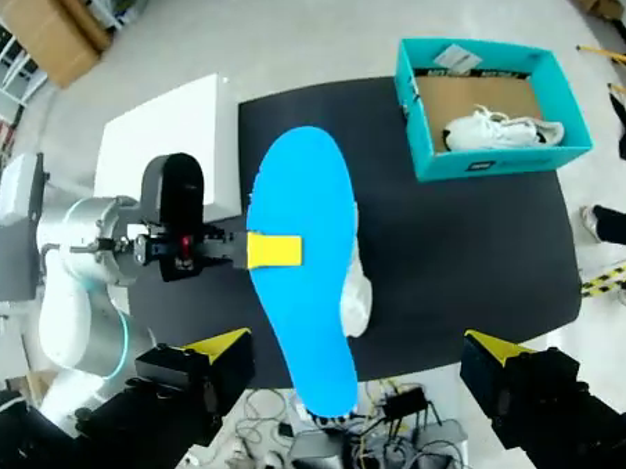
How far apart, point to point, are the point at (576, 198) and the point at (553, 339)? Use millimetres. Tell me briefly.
It comes to 842 millimeters.
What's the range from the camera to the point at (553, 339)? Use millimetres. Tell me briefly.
Roughly 1128 millimeters from the viewpoint.
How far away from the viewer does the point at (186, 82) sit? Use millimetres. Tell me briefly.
Roughly 1716 millimeters.
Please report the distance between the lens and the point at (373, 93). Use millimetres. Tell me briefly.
The point at (373, 93) sits about 650 millimeters away.
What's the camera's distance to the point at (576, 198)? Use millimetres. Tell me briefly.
It's about 1182 millimeters away.
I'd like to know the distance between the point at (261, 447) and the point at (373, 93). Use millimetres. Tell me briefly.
Straight line: 1737 millimeters.
